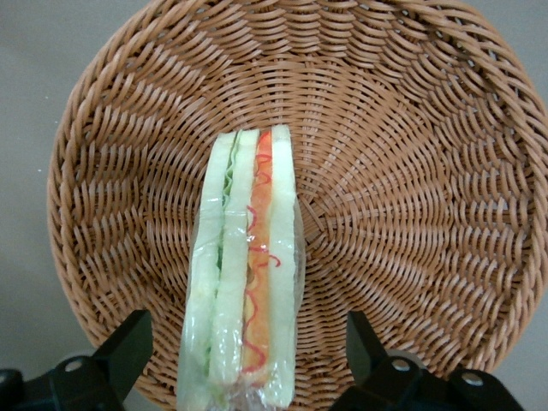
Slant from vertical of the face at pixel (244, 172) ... 46 degrees
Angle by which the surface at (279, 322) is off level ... 41 degrees
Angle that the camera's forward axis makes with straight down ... 12 degrees
